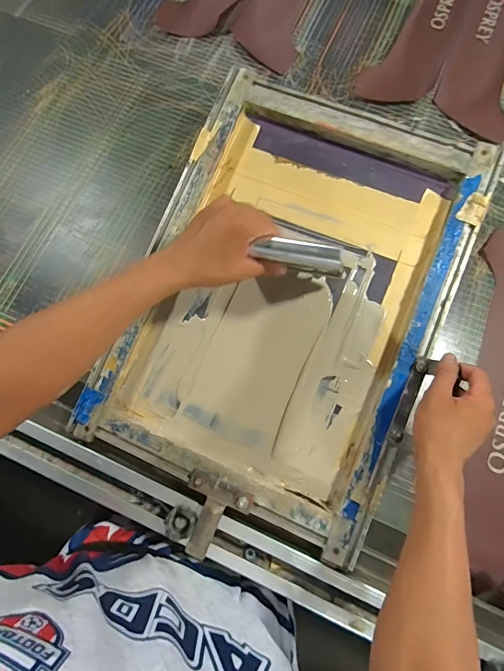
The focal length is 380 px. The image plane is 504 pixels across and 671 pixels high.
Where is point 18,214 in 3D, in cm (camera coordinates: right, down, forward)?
(-37.5, -19.5, 59.7)

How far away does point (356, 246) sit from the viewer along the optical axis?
1.708 ft

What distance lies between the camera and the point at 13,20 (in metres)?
0.696

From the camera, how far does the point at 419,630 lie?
329 mm

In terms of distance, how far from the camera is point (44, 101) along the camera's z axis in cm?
65.1

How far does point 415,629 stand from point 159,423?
1.123 ft

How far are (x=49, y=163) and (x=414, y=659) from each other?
0.786m

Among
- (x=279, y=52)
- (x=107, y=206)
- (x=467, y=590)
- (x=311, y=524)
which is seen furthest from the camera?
(x=279, y=52)

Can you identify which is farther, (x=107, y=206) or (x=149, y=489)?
(x=107, y=206)

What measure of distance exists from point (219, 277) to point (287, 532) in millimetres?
320

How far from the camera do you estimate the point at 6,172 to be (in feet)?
2.026

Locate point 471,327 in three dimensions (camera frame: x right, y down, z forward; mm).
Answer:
(323, -14, 567)

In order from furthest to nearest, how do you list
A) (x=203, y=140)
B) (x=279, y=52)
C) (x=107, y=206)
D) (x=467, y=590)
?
(x=279, y=52) > (x=107, y=206) > (x=203, y=140) > (x=467, y=590)

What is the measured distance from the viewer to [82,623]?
0.848ft

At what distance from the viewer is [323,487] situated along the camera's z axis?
0.494 m

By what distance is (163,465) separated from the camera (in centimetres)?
49.5

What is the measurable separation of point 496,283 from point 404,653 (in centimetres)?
48.8

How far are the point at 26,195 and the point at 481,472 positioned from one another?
796mm

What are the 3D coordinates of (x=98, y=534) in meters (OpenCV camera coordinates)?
(-0.197, 0.252, 0.498)

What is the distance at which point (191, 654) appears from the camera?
306mm

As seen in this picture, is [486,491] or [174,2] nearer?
[486,491]

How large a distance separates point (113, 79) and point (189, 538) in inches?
29.79
